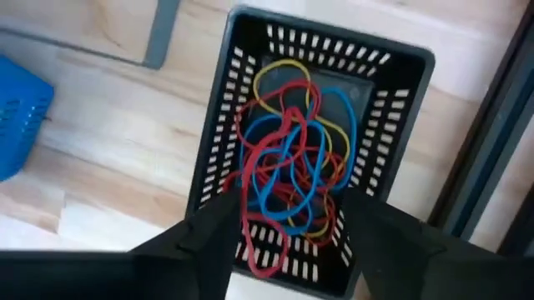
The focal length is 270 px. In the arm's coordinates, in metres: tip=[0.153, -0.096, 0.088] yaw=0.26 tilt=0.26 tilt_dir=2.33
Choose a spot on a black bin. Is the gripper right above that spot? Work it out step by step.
Black bin: at (375, 67)
Where the gripper would land: (298, 162)
Offset right in the image ≈ 0.047 m
Offset up in the image ≈ 0.063 m
Image right, in the arm's axes = (cos(yaw), sin(yaw)) = (cos(0.26), sin(0.26)) = (0.966, 0.257)
Image up, in the arm's axes = (-sin(yaw), cos(yaw)) = (-0.257, 0.966)
Move = offset right × image right + offset up × image up = 0.047 × (0.966, 0.257) + 0.063 × (-0.257, 0.966) = (0.029, 0.073) m
New position = tip + move = (0.153, -0.096) + (0.029, 0.073) = (0.182, -0.023) m
Length of the move = √(0.029² + 0.073²) = 0.079 m
Lined up (within 0.02 m)? 0.079 ≥ 0.02, so no
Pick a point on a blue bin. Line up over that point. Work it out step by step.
Blue bin: at (27, 92)
Where the gripper would land: (298, 162)
Offset right in the image ≈ -0.195 m
Offset up in the image ≈ 0.049 m
Image right, in the arm's axes = (cos(yaw), sin(yaw)) = (cos(0.26), sin(0.26)) = (0.966, 0.257)
Image up, in the arm's axes = (-sin(yaw), cos(yaw)) = (-0.257, 0.966)
Move = offset right × image right + offset up × image up = -0.195 × (0.966, 0.257) + 0.049 × (-0.257, 0.966) = (-0.201, -0.003) m
New position = tip + move = (0.153, -0.096) + (-0.201, -0.003) = (-0.048, -0.099) m
Length of the move = √((-0.201)² + (-0.003)²) = 0.201 m
Lined up to begin with (within 0.02 m)? 0.201 ≥ 0.02, so no
